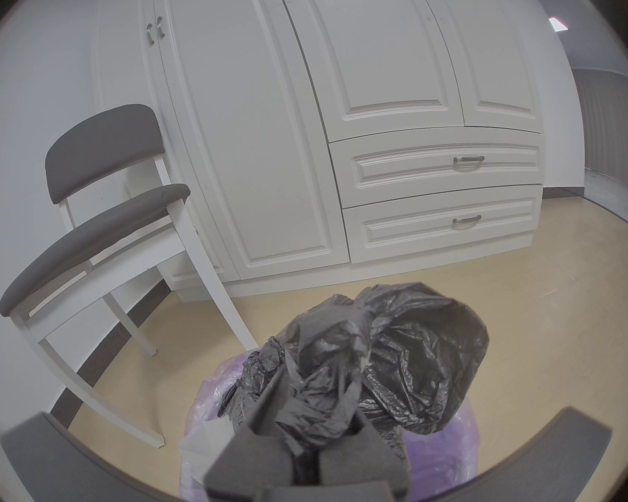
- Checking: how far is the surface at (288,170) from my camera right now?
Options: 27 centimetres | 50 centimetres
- 50 centimetres
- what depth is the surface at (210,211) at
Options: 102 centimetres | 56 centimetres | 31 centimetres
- 56 centimetres
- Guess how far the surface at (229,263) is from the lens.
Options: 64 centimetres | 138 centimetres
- 64 centimetres
